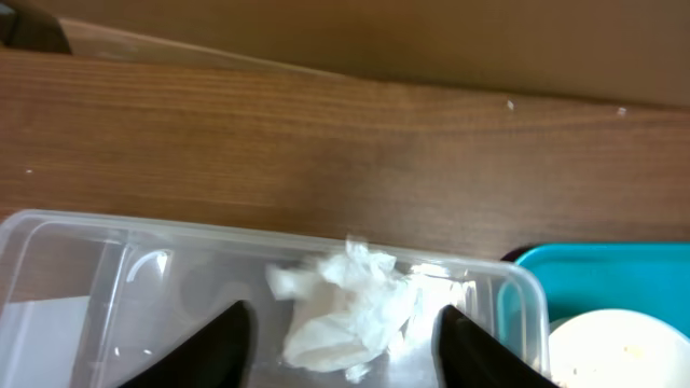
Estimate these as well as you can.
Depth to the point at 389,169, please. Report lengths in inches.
12.2
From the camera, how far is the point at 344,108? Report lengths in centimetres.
32.5
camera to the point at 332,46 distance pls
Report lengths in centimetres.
29.2
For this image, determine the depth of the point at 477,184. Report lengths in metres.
0.303
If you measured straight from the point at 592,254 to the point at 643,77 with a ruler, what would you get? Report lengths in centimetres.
14.2
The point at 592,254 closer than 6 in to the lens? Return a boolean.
False
